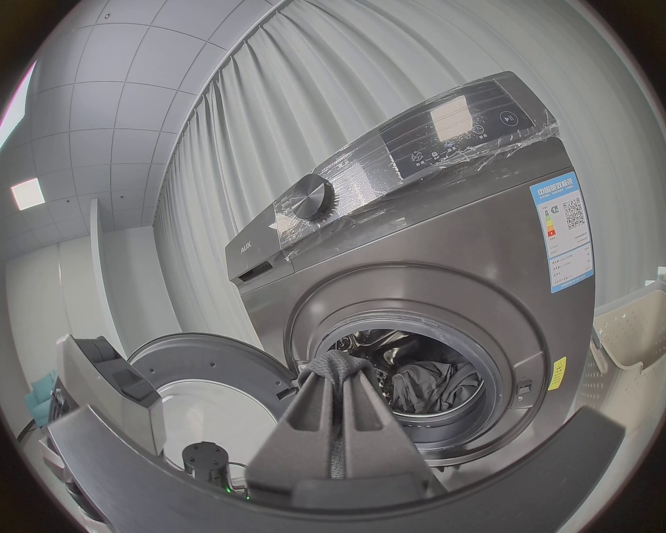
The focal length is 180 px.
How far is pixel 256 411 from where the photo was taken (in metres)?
0.281

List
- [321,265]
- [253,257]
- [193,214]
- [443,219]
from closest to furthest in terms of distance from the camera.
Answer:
[443,219] < [321,265] < [253,257] < [193,214]

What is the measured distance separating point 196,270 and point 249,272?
2.020 meters

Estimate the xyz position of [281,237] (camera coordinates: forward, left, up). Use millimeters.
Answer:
(270, 81, 44)

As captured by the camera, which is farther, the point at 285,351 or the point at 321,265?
the point at 285,351

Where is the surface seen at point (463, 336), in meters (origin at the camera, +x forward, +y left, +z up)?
(0.178, -0.154, -0.084)

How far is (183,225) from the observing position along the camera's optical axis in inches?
73.32

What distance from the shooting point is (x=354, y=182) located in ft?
0.645

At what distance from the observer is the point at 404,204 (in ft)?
0.574

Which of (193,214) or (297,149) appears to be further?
(193,214)

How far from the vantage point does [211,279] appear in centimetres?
154.3

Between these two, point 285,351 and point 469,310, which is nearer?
point 469,310

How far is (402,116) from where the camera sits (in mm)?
158

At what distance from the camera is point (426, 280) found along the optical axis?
0.623 ft

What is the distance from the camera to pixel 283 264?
288 millimetres

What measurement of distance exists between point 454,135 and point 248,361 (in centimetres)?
44.5

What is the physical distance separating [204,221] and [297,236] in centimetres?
168.5

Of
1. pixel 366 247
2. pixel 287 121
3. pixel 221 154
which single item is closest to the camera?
pixel 366 247

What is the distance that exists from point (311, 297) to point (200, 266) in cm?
196.0

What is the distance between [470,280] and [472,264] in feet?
0.062

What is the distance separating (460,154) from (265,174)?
1.048 meters

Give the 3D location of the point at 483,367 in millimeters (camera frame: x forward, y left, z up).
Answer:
(167, -187, -129)

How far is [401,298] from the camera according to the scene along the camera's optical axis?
21.3 centimetres
